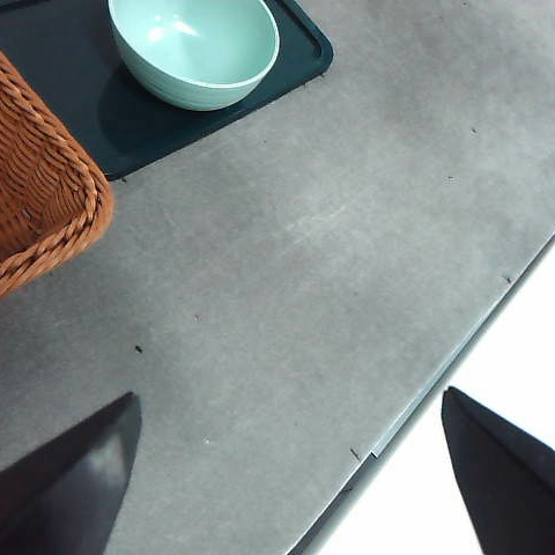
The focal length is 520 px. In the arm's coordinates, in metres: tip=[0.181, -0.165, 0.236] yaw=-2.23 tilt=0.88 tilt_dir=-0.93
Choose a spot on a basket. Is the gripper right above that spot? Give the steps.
Basket: pixel (26, 197)
Spot straight below the gripper: (183, 495)
Gap right in the picture ≈ -0.114 m
Gap up in the picture ≈ 0.163 m
Picture right, in the arm's axes = (cos(yaw), sin(yaw)) = (cos(-2.23), sin(-2.23)) = (-0.612, -0.790)
Picture up, in the arm's axes = (-sin(yaw), cos(yaw)) = (0.790, -0.612)
Move = gap right · picture right + gap up · picture up = -0.114 · (-0.612, -0.790) + 0.163 · (0.790, -0.612) = (0.199, -0.010) m
Goal = tip + move = (0.181, -0.165) + (0.199, -0.010) = (0.380, -0.175) m
Distance to move = √(0.199² + (-0.010)²) = 0.199 m
Lined up (within 0.02 m)? 0.199 ≥ 0.02, so no
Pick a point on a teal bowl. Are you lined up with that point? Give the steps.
Teal bowl: pixel (200, 54)
Spot straight below the gripper: (183, 495)
Gap right in the picture ≈ -0.018 m, after correcting for the viewing angle (in raw pixels, the point is right of the landing spot)
Gap up in the picture ≈ 0.334 m
Picture right, in the arm's axes = (cos(yaw), sin(yaw)) = (cos(-2.23), sin(-2.23)) = (-0.612, -0.790)
Picture up, in the arm's axes = (-sin(yaw), cos(yaw)) = (0.790, -0.612)
Move = gap right · picture right + gap up · picture up = -0.018 · (-0.612, -0.790) + 0.334 · (0.790, -0.612) = (0.275, -0.190) m
Goal = tip + move = (0.181, -0.165) + (0.275, -0.190) = (0.456, -0.355) m
Distance to move = √(0.275² + (-0.190)²) = 0.334 m
Lined up (within 0.02 m)? 0.334 ≥ 0.02, so no
